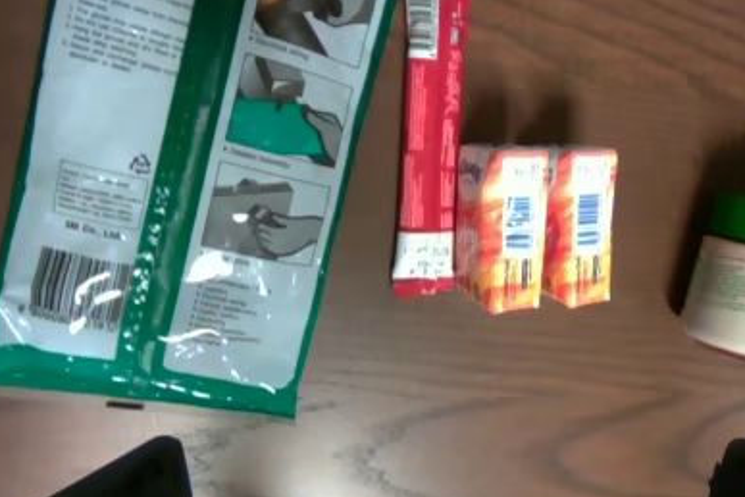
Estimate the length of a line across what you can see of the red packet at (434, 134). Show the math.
True size ≈ 2.7 cm
Edge pixels: (404, 133), (458, 135)
Size in the image = √((458 − 404)² + (135 − 133)²) = 54 px
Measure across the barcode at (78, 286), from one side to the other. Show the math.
True size ≈ 3.0 cm
Edge pixels: (71, 324), (85, 256)
Size in the image = √((85 − 71)² + (324 − 256)²) = 69 px
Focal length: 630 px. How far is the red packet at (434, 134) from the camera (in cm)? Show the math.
Distance = focal length × true size ÷ size in the image = 630 × 2.7 ÷ 54 = 31.5 cm
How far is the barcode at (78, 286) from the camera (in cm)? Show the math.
Distance = focal length × true size ÷ size in the image = 630 × 3.0 ÷ 69 = 27.4 cm
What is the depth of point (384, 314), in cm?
32.7
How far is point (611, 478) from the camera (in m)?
0.394
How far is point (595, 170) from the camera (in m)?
0.287
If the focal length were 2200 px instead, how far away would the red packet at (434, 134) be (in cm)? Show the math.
Distance = focal length × true size ÷ size in the image = 2200 × 2.7 ÷ 54 = 110.0 cm
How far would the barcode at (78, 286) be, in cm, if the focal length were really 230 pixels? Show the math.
Distance = focal length × true size ÷ size in the image = 230 × 3.0 ÷ 69 = 10.0 cm
